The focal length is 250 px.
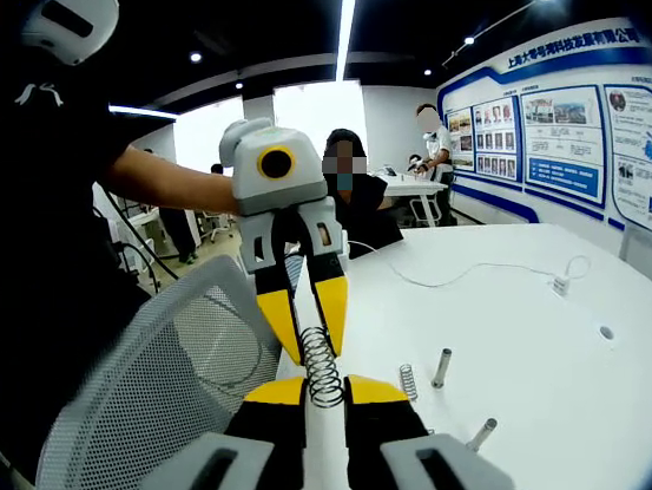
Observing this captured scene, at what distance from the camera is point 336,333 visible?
0.14m

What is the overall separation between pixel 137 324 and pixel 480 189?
13.219 feet

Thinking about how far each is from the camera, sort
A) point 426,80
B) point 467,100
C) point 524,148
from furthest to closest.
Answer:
1. point 426,80
2. point 467,100
3. point 524,148

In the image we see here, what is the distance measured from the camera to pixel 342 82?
3.98 meters

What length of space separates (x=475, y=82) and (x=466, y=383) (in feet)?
13.16

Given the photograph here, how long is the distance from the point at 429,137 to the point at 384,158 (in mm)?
1917

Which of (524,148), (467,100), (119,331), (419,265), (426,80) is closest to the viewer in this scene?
(119,331)

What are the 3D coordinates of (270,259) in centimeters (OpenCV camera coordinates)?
(-4.0, 1.0, 17.8)

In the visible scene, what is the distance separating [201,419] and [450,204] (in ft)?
15.80

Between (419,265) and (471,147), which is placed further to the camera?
(471,147)

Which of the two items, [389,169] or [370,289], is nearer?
[370,289]

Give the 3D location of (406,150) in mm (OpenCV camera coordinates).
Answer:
(1517, -1817, 4348)

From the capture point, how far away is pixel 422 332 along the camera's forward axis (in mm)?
351

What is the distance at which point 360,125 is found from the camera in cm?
427.1

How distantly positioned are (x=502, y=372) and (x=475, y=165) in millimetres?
3868

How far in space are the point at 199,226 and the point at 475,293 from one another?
4.18 meters

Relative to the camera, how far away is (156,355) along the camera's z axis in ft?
0.67

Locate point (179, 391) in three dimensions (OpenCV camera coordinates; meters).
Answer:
(-0.168, 0.163, 0.211)

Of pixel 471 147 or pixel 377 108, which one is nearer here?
pixel 471 147

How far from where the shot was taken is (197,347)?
10.34 inches

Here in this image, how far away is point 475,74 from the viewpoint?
8.184ft

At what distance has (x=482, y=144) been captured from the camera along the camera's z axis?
9.443ft

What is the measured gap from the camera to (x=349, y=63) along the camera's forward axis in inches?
143.79
